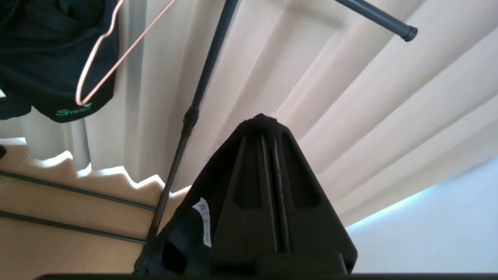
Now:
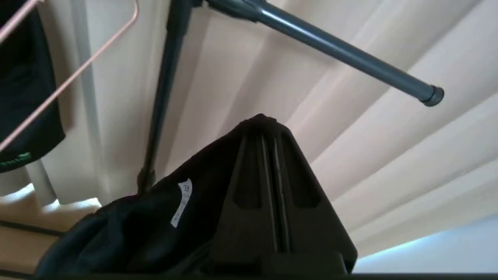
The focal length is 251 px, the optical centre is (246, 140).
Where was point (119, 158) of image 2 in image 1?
[153, 119]
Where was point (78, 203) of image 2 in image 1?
[107, 170]
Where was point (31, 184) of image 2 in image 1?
[67, 151]
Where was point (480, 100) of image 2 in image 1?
[454, 56]
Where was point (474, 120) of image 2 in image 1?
[451, 74]
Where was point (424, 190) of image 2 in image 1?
[414, 145]
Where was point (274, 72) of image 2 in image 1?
[291, 35]
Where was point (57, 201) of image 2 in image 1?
[90, 166]
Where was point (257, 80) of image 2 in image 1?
[277, 42]
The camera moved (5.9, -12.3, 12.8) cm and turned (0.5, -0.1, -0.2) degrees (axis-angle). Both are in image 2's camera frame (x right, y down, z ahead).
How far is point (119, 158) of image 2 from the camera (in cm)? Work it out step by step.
In image 1: (153, 119)
Lens distortion: small
Corrected for the turn = (153, 119) rotated by (-0.5, 0.1, 0.2) degrees = (154, 121)
Disparity in y = 121 − 158 = -37 px
Pixels from centre = 121 − 140 = -19 px
Depth = (focal length × move down − pixels from centre × move ahead) ÷ disparity = (251 × (-12.3) − (-19) × 12.8) ÷ (-37) = (-3087.3 − (-243.2)) ÷ (-37) = -2844.1 ÷ (-37) = 76.9 cm
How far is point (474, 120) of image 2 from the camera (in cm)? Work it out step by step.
In image 1: (451, 74)
Lens distortion: small
Corrected for the turn = (451, 74) rotated by (-0.5, 0.1, 0.2) degrees = (451, 77)
Disparity in y = 77 − 120 = -43 px
Pixels from centre = 77 − 140 = -63 px
Depth = (focal length × move down − pixels from centre × move ahead) ÷ disparity = (251 × (-12.3) − (-63) × 12.8) ÷ (-43) = (-3087.3 − (-806.4)) ÷ (-43) = -2280.9 ÷ (-43) = 53.0 cm
